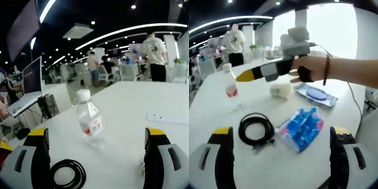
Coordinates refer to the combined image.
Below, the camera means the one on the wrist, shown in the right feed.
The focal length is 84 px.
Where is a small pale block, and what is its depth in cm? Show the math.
Location: (280, 90)
Edges: (269, 91), (290, 91)
Size in pixels = 290 - 269 = 21 px
Actual size ≈ 8.8 cm
Distance = focal length × actual size / size in pixels = 84 × 8.8 / 21 = 35.2 cm
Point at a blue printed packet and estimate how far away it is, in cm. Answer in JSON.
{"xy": [303, 128], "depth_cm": 21.0}
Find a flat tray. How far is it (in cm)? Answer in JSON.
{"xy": [315, 94], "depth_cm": 37.0}
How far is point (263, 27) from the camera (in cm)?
400.7
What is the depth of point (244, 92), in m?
0.401
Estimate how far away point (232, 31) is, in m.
1.193
